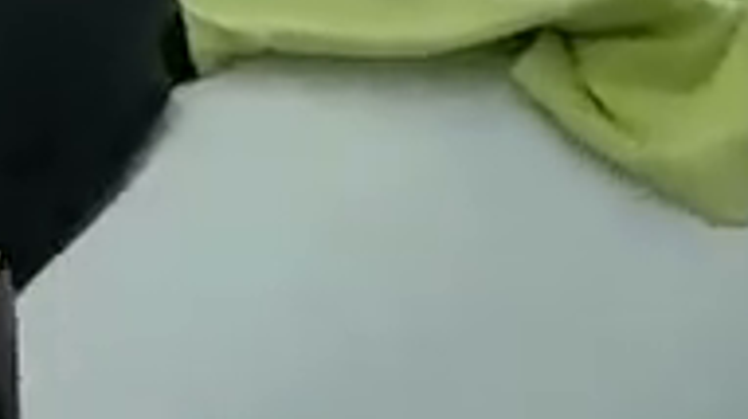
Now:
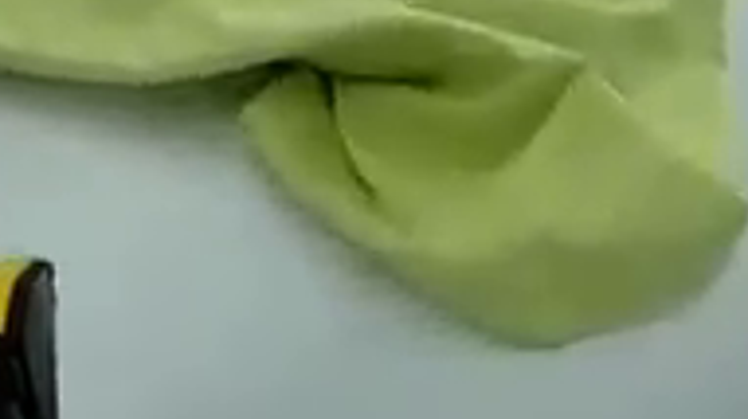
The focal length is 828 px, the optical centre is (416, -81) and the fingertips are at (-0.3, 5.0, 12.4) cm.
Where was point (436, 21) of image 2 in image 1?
out of view
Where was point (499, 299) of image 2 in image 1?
[708, 189]
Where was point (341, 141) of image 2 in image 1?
[584, 83]
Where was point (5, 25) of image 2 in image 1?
[323, 18]
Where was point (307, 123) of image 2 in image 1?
[560, 71]
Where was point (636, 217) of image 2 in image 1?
out of view
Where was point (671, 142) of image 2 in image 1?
out of view
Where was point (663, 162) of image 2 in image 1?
out of view
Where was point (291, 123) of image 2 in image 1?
[550, 72]
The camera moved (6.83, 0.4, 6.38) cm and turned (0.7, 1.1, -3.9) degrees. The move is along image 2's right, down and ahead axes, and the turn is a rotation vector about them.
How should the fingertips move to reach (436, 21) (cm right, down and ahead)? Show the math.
Match in image 1: out of view, so can't triangulate
Estimated depth ≈ 21.3 cm
Right of the camera = (x − centre x) × depth / focal length = (436 − 416) × 21.3 / 828 = 0.5 cm
Down from the camera = (y − centre y) × depth / focal length = (21 − (-81)) × 21.3 / 828 = 2.6 cm
From the fingertips = (right, down, depth) − fingertips = (0.5, 2.6, 21.3) − (-0.3, 5.0, 12.4) = (0.8, -2.4, 8.9) cm
If I closed now, would that point be between the fingertips? no
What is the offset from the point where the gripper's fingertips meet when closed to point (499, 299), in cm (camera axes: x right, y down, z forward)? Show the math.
Match in image 1: (708, 189)
Lens distortion: too large to triangulate
Estimated depth ≈ 19.2 cm
Right of the camera ≈ 2.1 cm
Down from the camera ≈ 9.6 cm
From the fingertips = (right, down, depth) − fingertips = (2.1, 9.6, 19.2) − (-0.3, 5.0, 12.4) = (2.4, 4.6, 6.8) cm
If I closed now, would that point be between the fingertips? no
